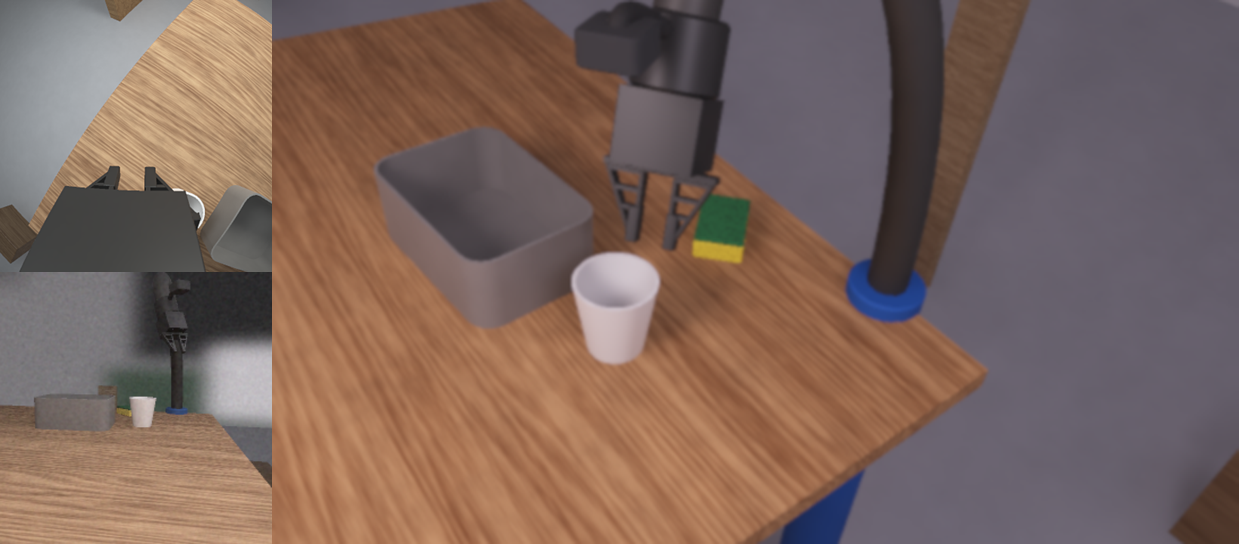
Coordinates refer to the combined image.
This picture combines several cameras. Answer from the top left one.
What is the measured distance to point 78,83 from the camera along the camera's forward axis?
1.308 m

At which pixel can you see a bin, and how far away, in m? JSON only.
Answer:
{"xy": [251, 232], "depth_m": 0.322}

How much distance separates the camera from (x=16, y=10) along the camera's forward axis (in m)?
1.512

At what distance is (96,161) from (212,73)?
1.065 ft

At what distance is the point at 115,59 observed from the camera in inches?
50.94

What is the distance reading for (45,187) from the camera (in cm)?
127.1

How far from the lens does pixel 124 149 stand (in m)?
0.372

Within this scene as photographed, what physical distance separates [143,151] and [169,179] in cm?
8.0

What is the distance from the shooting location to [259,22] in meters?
0.362

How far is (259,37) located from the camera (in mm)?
359

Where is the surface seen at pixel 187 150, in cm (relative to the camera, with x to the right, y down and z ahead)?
(10.5, 2.9, 35.9)

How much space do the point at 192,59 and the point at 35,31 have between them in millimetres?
1796

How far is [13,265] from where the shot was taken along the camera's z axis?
1.255m

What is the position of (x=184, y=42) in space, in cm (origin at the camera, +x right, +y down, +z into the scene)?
(11.5, -22.4, 37.8)

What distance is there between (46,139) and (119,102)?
1145 mm
